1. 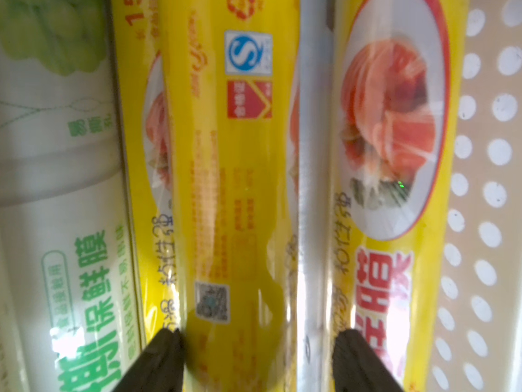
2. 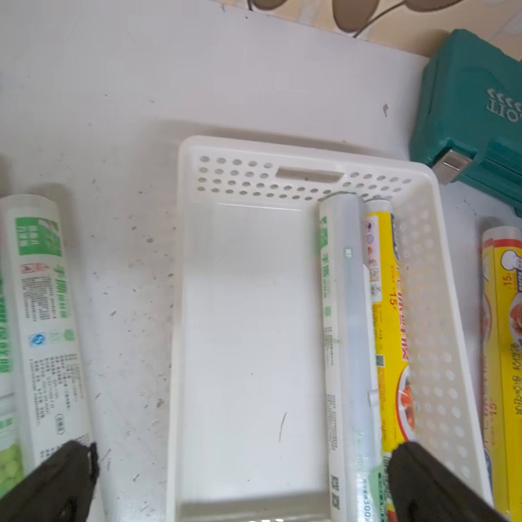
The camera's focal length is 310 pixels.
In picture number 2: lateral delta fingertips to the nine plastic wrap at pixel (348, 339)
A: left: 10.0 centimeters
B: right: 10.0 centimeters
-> B
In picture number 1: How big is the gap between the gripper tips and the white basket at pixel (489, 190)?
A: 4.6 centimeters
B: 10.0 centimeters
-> B
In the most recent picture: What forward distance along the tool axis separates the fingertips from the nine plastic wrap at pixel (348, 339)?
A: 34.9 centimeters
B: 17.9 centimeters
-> B
